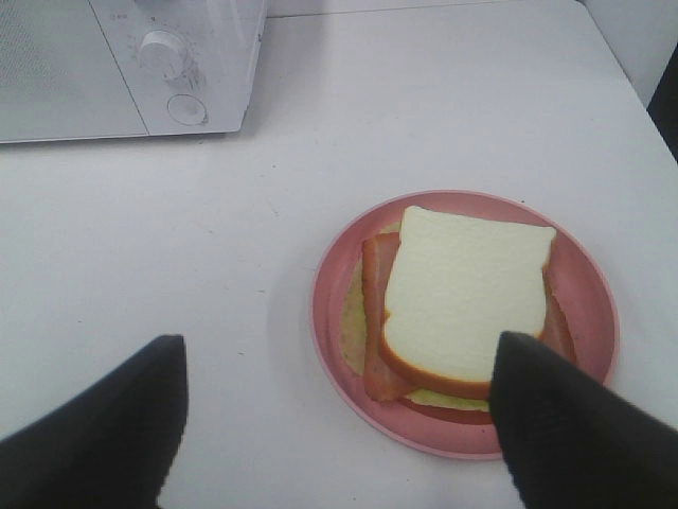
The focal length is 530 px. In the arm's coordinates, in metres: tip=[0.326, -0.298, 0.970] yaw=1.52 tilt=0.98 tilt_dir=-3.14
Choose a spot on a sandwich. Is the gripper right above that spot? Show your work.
Sandwich: at (460, 301)
Going straight down, the gripper lands: below the picture
Gap right in the picture ≈ 0.069 m
Gap up in the picture ≈ 0.118 m
Picture right, in the arm's axes = (cos(yaw), sin(yaw)) = (cos(1.52), sin(1.52)) = (0.051, 0.999)
Picture up, in the arm's axes = (-sin(yaw), cos(yaw)) = (-0.999, 0.051)
Move = gap right × picture right + gap up × picture up = 0.069 × (0.051, 0.999) + 0.118 × (-0.999, 0.051) = (-0.114, 0.075) m
Goal = tip + move = (0.326, -0.298) + (-0.114, 0.075) = (0.212, -0.223) m
Distance to move = √((-0.114)² + 0.075²) = 0.136 m
Lined up (within 0.02 m)? 0.136 ≥ 0.02, so no
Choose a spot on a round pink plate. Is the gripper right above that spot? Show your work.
Round pink plate: at (594, 286)
Going straight down, the gripper lands: below the picture
Gap right in the picture ≈ 0.171 m
Gap up in the picture ≈ 0.143 m
Picture right, in the arm's axes = (cos(yaw), sin(yaw)) = (cos(1.52), sin(1.52)) = (0.051, 0.999)
Picture up, in the arm's axes = (-sin(yaw), cos(yaw)) = (-0.999, 0.051)
Move = gap right × picture right + gap up × picture up = 0.171 × (0.051, 0.999) + 0.143 × (-0.999, 0.051) = (-0.134, 0.178) m
Goal = tip + move = (0.326, -0.298) + (-0.134, 0.178) = (0.192, -0.120) m
Distance to move = √((-0.134)² + 0.178²) = 0.223 m
Lined up (within 0.02 m)? 0.223 ≥ 0.02, so no
